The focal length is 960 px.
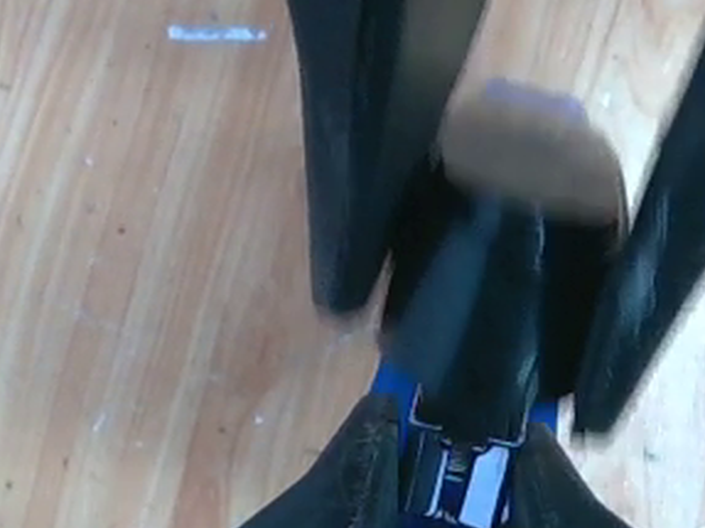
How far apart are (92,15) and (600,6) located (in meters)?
0.139

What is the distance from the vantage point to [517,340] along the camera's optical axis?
0.108 metres

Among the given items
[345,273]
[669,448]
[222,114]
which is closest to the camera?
[345,273]

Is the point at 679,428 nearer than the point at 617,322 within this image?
No

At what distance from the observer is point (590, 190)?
117mm

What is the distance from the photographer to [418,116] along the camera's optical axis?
105mm

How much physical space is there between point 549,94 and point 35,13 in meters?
0.140

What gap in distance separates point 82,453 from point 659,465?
15.0 centimetres

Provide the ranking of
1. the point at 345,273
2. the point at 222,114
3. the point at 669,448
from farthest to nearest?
1. the point at 222,114
2. the point at 669,448
3. the point at 345,273

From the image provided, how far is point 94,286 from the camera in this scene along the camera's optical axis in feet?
0.850

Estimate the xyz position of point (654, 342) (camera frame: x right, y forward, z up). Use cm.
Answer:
(3.1, 9.6, -0.8)

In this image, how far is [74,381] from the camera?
25.5cm

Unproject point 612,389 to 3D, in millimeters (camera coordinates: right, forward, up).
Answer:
(29, 103, -14)

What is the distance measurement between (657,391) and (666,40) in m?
0.098

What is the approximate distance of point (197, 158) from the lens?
0.263 m

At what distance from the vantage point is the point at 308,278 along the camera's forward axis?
25.7 centimetres

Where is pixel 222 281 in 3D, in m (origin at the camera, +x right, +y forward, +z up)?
(-0.034, 0.258, -0.005)

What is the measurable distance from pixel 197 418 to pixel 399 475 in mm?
138

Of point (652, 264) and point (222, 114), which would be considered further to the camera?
point (222, 114)

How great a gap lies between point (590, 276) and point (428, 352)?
21 mm

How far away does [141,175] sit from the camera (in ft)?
0.864

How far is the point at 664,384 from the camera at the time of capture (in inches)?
9.75

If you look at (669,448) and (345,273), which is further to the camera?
(669,448)
